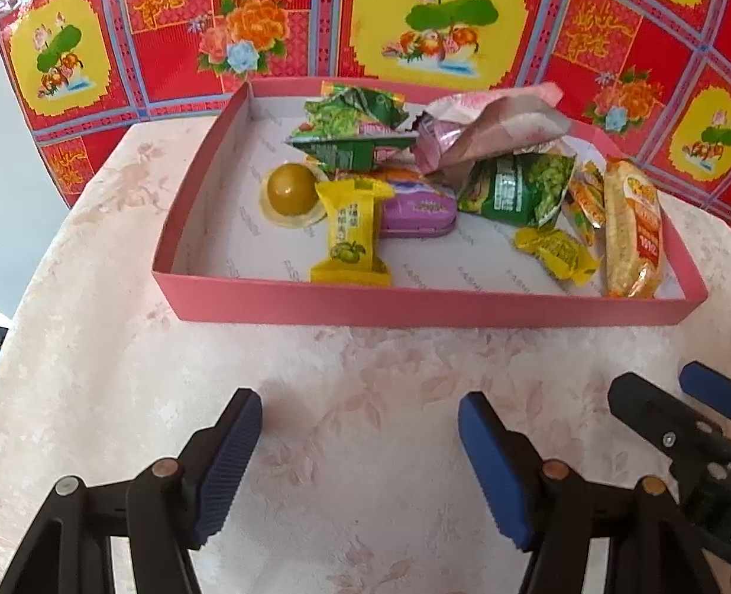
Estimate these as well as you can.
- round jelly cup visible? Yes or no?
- Yes
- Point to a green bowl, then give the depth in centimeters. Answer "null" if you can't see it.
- null
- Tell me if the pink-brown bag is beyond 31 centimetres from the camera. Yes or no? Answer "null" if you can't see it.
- No
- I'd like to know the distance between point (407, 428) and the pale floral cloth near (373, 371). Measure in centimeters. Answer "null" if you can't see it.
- roughly 2.6 centimetres
